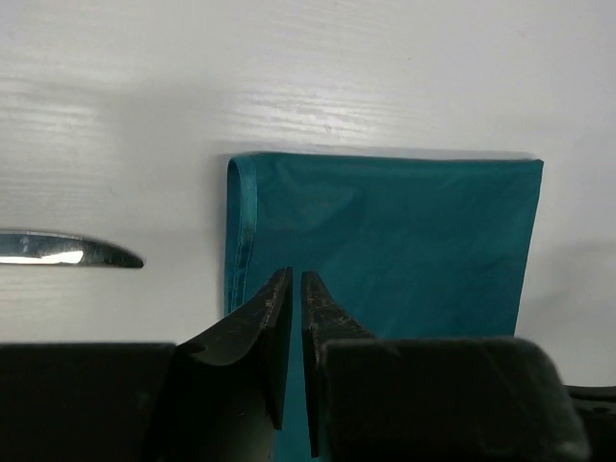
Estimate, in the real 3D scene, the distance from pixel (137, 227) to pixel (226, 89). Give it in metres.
About 0.085 m
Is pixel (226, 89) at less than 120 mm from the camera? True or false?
False
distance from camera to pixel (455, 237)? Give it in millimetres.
About 277 mm
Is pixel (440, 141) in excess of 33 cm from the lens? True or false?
False
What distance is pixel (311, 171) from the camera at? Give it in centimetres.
About 21.5 cm
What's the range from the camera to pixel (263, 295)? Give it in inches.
About 4.4 in
